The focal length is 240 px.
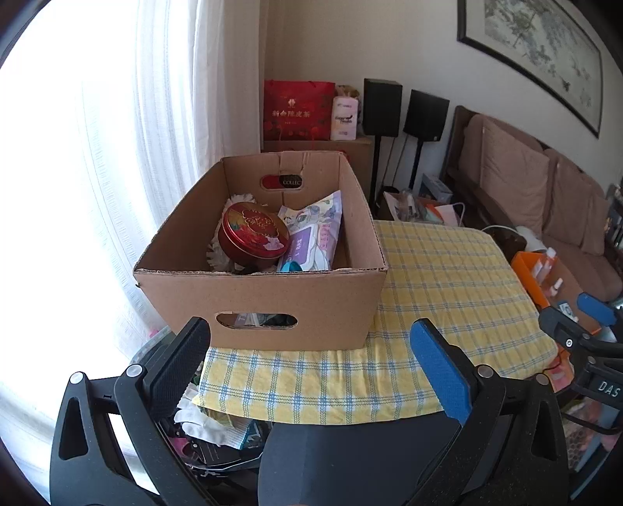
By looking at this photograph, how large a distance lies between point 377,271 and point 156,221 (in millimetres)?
414

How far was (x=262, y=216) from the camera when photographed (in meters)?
0.380

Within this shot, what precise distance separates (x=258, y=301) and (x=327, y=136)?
693mm

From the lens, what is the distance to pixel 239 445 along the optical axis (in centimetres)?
33.2

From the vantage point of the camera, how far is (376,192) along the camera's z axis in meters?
1.159

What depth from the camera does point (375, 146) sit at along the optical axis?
0.931 m

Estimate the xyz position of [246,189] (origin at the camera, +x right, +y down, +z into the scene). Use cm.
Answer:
(-13.6, -13.1, 49.5)

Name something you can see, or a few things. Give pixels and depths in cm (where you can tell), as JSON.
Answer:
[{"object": "table", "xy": [447, 280], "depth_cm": 38.4}, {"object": "red tin", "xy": [253, 234], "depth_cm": 34.3}, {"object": "orange bin", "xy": [523, 269]}, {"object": "box", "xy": [272, 296], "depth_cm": 20.9}, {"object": "purple pack", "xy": [311, 238], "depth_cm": 38.3}]

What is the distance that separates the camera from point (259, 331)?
0.825 ft

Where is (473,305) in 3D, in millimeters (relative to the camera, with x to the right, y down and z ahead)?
(283, 95, 337)

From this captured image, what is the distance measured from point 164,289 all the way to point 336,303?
16.9 cm

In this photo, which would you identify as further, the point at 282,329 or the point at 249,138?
the point at 249,138

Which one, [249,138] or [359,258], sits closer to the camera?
[359,258]

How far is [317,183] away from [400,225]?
0.207m

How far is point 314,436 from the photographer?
212mm

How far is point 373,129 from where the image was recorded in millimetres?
822

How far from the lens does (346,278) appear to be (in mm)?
197

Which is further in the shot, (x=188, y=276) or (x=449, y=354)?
(x=188, y=276)
